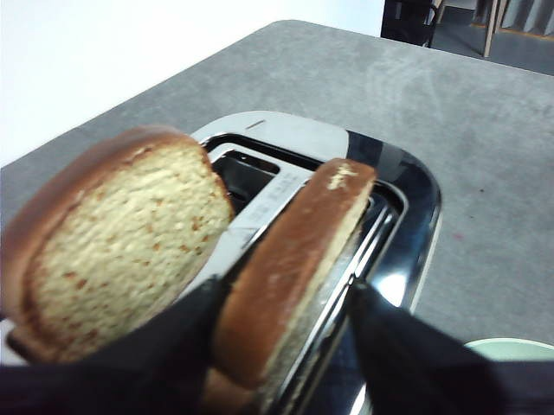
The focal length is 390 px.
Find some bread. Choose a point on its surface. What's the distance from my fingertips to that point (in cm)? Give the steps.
Where the fingertips would meet: at (283, 287), depth ≈ 13.3 cm
Bread: at (108, 242), depth ≈ 15.3 cm
Ahead = object depth − fingertip depth = 15.3 − 13.3 = 2.0 cm
Right of the fingertips ≈ -6.8 cm
Down from the fingertips ≈ -1.4 cm
Distance = √(ahead² + right² + down²) = √(2.0² + (-6.8)² + (-1.4)²) = 7.2 cm
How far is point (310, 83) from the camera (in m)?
0.689
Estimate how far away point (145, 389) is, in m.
0.076
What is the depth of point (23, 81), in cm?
50.7
